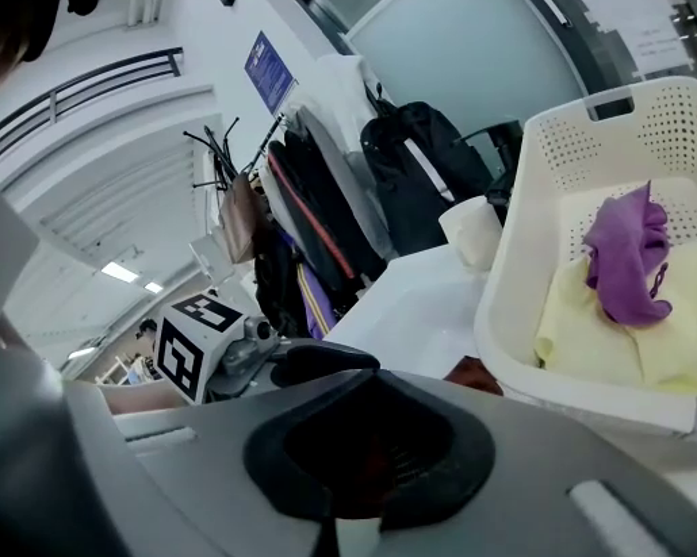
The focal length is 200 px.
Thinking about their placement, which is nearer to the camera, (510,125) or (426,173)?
(510,125)

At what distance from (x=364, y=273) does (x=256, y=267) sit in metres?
0.475

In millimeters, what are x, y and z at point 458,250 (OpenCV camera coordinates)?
(147, -37, 250)

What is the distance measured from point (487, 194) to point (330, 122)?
0.715 metres

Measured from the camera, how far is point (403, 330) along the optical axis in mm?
358

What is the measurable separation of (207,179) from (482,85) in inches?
55.91

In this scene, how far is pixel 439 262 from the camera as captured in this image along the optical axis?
1.245 feet

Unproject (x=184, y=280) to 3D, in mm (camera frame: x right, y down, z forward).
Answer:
(-4065, 94, 4489)

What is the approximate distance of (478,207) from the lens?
0.234m

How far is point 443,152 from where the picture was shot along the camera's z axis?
0.438m

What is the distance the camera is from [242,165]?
1.459 meters

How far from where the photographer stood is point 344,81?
0.535 m

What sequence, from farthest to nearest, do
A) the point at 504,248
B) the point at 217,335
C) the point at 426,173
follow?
1. the point at 426,173
2. the point at 217,335
3. the point at 504,248

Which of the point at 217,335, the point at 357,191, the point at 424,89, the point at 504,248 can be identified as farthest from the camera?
the point at 424,89

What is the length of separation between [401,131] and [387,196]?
24.7 centimetres

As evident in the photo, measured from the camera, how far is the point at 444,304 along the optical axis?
33.7 cm

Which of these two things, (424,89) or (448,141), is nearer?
(448,141)

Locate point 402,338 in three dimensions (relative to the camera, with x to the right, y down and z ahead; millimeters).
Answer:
(95, 109, 353)

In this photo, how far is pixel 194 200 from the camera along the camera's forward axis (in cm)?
284.6

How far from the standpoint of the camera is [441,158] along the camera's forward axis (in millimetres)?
443

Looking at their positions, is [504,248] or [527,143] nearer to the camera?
[504,248]

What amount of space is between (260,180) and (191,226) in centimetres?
372.8

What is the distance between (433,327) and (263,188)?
94.0cm
